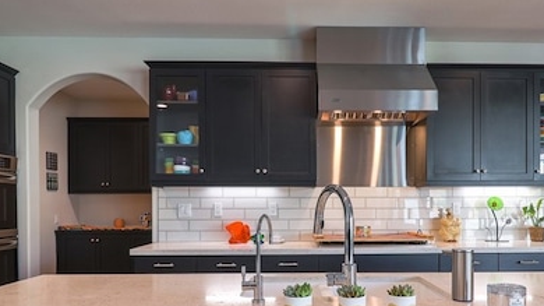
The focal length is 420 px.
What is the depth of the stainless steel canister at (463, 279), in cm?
138.6
